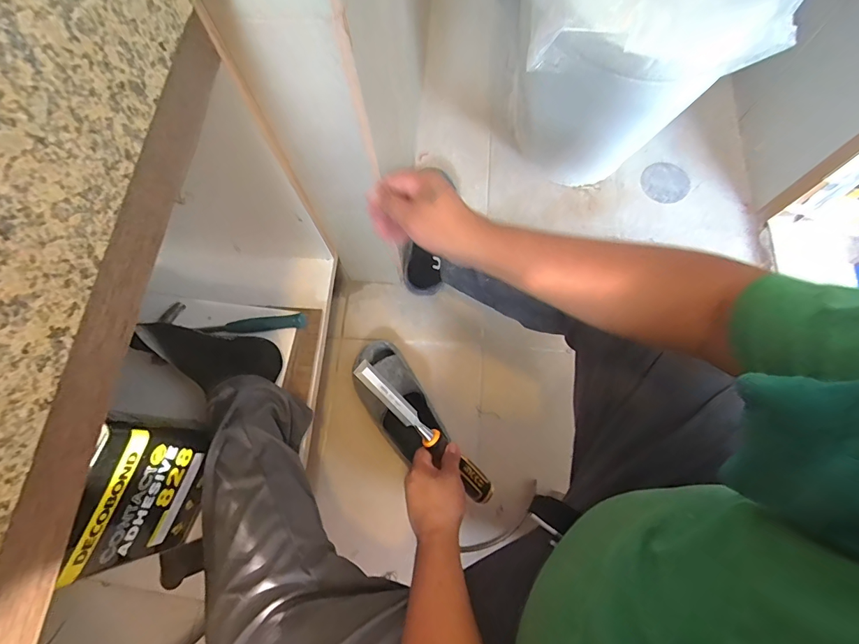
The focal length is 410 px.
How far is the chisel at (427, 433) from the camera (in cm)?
55.4
